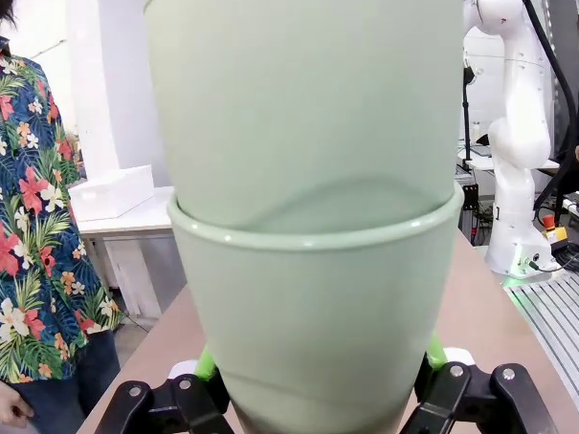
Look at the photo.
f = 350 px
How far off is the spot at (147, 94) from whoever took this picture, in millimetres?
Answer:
roughly 2107 mm
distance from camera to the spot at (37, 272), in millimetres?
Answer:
roughly 471 mm
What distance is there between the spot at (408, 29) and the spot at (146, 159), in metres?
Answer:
roughly 2.294 m
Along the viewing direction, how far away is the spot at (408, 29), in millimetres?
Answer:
roughly 51 mm
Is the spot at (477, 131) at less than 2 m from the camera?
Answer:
no
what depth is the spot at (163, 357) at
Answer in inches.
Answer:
roughly 18.5 in
